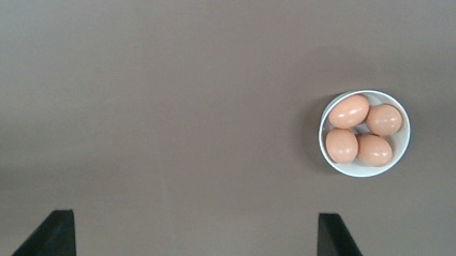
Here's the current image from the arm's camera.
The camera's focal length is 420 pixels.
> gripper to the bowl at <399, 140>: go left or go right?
right
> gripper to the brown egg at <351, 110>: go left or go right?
right
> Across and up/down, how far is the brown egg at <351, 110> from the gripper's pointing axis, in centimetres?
17.5 cm right, then 3.6 cm down
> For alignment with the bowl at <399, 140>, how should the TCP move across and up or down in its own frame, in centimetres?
23.9 cm right, then 7.5 cm down
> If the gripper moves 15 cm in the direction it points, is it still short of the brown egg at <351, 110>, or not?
yes
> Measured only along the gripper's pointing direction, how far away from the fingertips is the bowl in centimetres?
36.6 cm
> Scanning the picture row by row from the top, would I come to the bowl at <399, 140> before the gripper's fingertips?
yes
